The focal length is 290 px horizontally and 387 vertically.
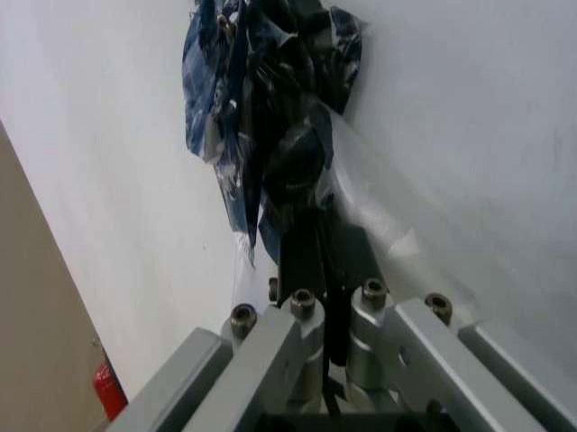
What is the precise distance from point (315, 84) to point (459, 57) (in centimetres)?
4.7

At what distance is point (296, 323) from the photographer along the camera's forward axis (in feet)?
0.256

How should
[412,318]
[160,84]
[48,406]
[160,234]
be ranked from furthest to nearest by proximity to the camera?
1. [48,406]
2. [160,234]
3. [160,84]
4. [412,318]

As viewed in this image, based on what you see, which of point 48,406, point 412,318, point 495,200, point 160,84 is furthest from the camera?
point 48,406

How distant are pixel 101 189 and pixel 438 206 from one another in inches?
14.69

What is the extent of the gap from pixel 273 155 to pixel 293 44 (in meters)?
0.030

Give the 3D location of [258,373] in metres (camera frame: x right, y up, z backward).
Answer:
(-0.006, -0.026, -0.065)

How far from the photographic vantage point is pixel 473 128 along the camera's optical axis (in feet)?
0.313

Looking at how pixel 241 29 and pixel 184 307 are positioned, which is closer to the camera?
pixel 241 29

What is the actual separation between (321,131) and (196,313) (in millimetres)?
218

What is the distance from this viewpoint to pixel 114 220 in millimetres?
357

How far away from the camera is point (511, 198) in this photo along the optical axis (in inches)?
3.70

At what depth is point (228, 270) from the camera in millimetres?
219

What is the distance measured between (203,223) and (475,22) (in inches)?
7.35

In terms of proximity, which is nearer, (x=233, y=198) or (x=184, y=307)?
(x=233, y=198)

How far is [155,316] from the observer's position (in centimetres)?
36.4

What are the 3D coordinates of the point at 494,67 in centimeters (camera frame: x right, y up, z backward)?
(6.3, 3.4, -8.8)

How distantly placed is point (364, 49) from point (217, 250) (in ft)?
0.502

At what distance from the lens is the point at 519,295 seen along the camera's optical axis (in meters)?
0.099

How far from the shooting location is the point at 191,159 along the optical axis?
0.679ft

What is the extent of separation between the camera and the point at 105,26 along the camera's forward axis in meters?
0.228

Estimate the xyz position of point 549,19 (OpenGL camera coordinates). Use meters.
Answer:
(0.070, 0.040, -0.078)

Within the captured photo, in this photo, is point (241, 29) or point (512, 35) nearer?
point (512, 35)
